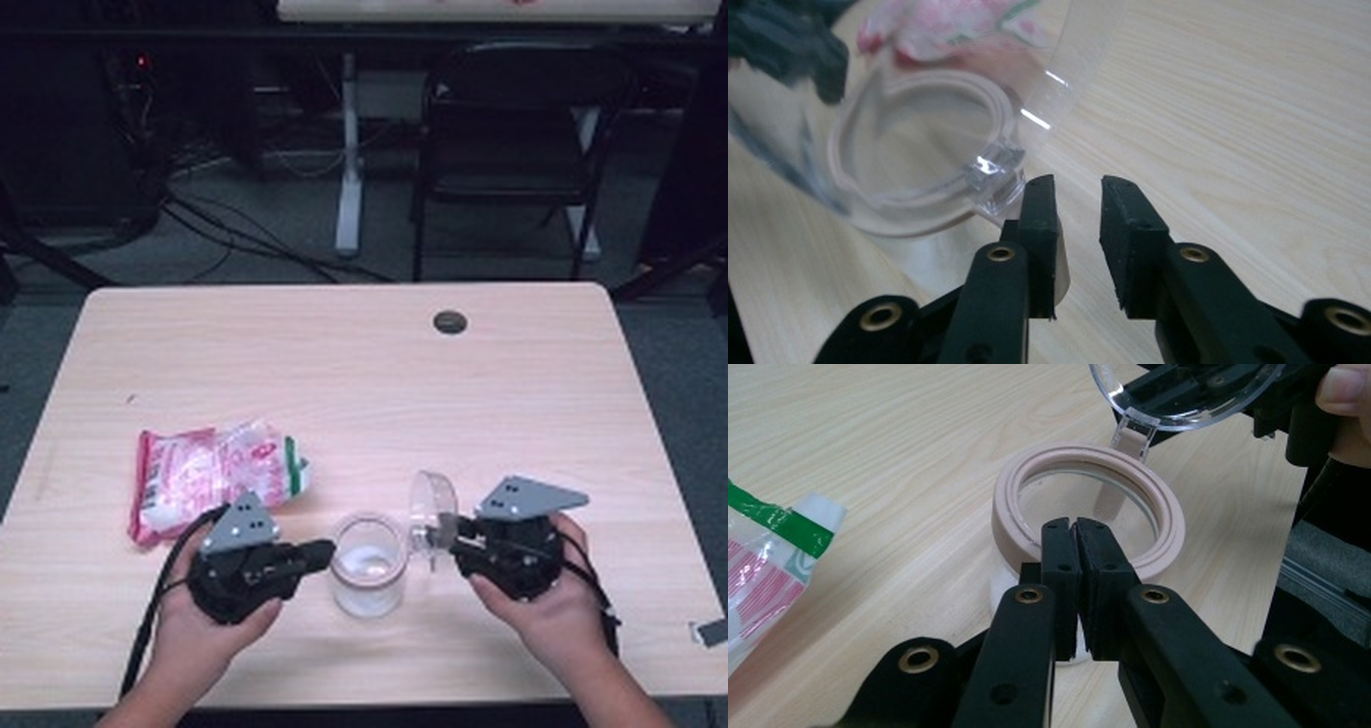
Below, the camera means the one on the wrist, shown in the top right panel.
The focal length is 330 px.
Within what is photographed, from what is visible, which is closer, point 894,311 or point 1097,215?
point 894,311

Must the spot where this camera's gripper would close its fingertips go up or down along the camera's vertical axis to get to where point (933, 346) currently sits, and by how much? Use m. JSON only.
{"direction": "down", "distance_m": 0.022}

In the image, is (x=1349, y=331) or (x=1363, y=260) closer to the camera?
(x=1349, y=331)

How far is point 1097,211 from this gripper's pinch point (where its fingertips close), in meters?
0.099

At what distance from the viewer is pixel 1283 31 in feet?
1.049

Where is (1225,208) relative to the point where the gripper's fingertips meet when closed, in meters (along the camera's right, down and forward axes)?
(0.100, 0.010, 0.091)

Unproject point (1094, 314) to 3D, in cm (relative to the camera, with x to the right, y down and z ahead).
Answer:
(2.3, 6.9, 17.1)

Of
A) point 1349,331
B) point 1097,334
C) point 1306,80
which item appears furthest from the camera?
point 1306,80

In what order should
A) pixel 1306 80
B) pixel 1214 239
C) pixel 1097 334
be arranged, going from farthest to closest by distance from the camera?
pixel 1306 80, pixel 1214 239, pixel 1097 334

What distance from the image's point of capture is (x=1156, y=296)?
7.3cm

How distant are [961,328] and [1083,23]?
0.366 metres

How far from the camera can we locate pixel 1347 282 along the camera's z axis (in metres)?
0.172

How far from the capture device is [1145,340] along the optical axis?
16.1cm

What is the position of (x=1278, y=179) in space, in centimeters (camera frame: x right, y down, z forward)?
(15.0, -0.1, 21.4)

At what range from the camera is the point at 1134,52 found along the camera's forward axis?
0.313 m

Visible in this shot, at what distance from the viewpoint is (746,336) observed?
17.7 centimetres

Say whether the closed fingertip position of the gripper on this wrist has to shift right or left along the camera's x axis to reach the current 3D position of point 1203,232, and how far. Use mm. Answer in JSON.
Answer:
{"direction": "right", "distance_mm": 83}

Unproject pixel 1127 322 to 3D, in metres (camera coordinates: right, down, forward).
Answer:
(0.040, 0.072, 0.167)

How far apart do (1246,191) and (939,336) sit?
0.211 meters

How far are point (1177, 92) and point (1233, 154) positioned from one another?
7.2 cm

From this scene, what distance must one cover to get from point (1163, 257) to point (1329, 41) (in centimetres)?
36.2

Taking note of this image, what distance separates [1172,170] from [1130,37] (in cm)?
17.3

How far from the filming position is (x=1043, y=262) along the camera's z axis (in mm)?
70

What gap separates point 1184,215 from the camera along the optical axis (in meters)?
0.202

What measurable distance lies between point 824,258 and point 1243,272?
245 mm

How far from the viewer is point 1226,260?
184 mm

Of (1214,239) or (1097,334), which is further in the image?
(1214,239)
